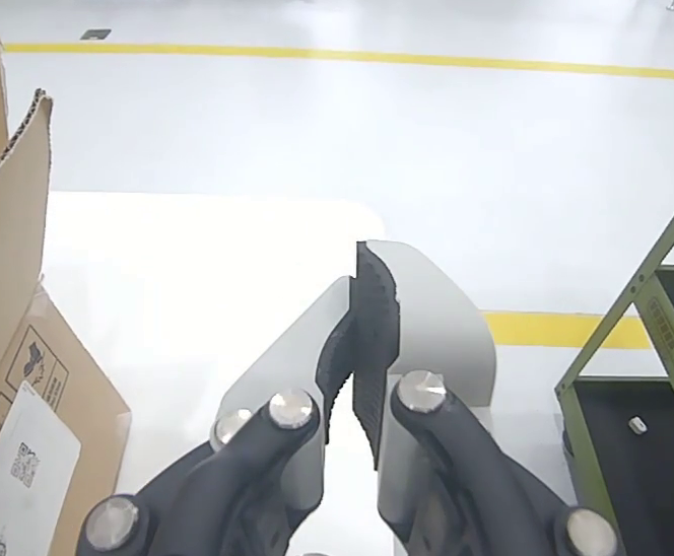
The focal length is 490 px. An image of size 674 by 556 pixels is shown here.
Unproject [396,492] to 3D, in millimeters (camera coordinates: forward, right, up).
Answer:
(91, 11, -41)

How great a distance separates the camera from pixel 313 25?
236.6cm

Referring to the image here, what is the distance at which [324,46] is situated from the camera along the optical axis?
7.300 feet

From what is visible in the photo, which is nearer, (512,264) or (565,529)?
(565,529)

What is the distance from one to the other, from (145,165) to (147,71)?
669 mm

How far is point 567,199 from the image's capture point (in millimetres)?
1530

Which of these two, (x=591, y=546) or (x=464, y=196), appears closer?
(x=591, y=546)

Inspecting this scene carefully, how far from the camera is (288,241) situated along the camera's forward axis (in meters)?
0.50

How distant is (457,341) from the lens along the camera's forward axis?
10.1 centimetres

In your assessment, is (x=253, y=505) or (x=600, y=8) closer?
(x=253, y=505)

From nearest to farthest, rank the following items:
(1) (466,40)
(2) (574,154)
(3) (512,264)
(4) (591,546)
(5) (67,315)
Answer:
(4) (591,546)
(5) (67,315)
(3) (512,264)
(2) (574,154)
(1) (466,40)

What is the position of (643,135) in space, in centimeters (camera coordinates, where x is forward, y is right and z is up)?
(179.6, 118.4, 55.7)

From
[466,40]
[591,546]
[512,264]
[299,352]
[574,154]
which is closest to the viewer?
[591,546]

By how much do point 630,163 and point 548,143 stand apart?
0.981 ft

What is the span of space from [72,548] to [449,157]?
1.59 m

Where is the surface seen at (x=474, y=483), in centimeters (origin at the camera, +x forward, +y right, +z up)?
(7.3, 2.1, -3.1)

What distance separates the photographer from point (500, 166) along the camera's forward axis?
1.64 metres

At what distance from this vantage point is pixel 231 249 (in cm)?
49.3

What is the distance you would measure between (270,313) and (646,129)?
1.98 meters

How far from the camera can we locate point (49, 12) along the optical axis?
2.48m

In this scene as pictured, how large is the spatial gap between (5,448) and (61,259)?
30.6 cm

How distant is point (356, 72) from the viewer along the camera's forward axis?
2063 millimetres

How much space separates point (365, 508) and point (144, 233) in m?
0.34
